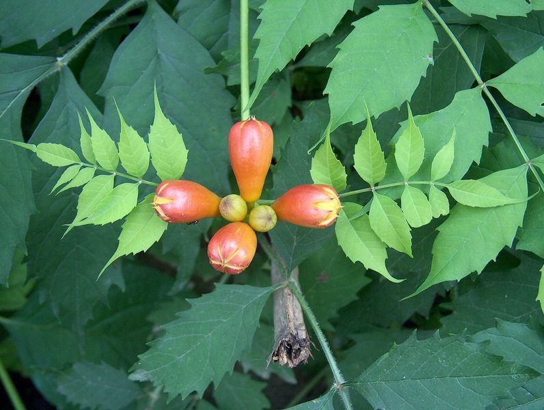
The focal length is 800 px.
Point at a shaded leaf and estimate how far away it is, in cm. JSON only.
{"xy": [478, 231], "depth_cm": 24.2}
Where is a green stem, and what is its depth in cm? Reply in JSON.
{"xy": [390, 186], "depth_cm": 24.4}
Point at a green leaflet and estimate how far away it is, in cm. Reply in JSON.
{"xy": [439, 376], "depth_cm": 25.8}
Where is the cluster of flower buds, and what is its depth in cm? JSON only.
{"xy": [236, 207], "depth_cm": 24.2}
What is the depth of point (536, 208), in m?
0.251
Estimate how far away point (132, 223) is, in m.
0.238
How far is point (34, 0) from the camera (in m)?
0.309
